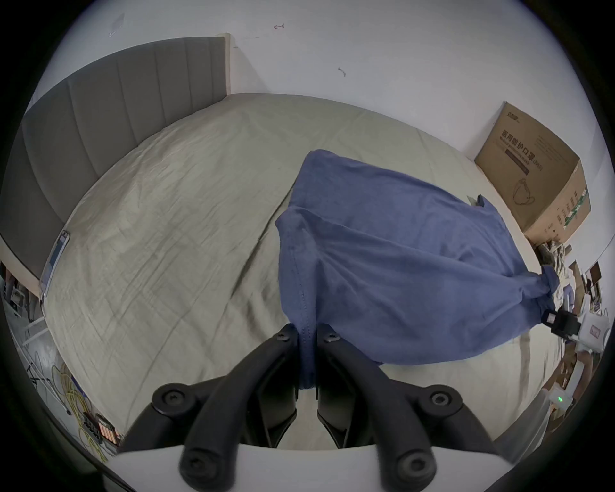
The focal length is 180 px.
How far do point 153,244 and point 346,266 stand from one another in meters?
0.242

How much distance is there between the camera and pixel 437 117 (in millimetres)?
633

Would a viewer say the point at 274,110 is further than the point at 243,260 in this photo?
Yes

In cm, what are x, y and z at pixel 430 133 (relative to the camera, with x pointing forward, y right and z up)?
(71.8, 66.9, 61.7)

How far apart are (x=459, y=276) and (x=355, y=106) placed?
913mm

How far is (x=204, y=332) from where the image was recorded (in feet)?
0.464

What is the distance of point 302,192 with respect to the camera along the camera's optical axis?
10.01 inches

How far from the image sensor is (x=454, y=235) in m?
0.236

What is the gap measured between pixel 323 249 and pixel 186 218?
18.7 cm

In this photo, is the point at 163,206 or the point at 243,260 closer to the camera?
the point at 243,260

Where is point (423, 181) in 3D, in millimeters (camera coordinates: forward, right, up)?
(346, 264, 150)

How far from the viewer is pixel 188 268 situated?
173 mm

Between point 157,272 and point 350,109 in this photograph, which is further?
point 350,109

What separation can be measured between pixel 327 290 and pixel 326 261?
32mm

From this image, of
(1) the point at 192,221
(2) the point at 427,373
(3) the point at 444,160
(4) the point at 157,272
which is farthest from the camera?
(3) the point at 444,160

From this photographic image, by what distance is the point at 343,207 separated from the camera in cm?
24.1

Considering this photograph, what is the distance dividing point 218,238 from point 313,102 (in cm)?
76.8

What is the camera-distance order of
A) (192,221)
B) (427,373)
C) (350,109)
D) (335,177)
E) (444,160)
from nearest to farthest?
(427,373) < (192,221) < (335,177) < (444,160) < (350,109)

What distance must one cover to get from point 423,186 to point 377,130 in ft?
1.090

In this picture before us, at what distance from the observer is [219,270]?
0.178 m

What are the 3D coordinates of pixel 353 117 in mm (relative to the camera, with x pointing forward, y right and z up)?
(552, 167, 480)

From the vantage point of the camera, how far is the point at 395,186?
29.5 cm

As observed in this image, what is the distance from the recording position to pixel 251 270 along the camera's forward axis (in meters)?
0.183
